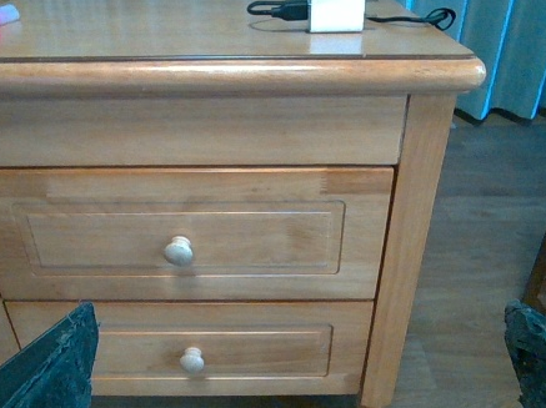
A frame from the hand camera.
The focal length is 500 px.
Weighing point [261, 160] against point [305, 340] for camera distance, the nearer is point [261, 160].
The picture puts point [282, 346] at a depth of 0.525 m.
Point [342, 266] sits deeper in the scene than point [23, 121], by 0.086 m.
Of point [216, 71] and point [412, 189], the one with the larger depth is point [412, 189].
Straight-line distance, point [412, 189] to point [282, 346]: 0.220 m.
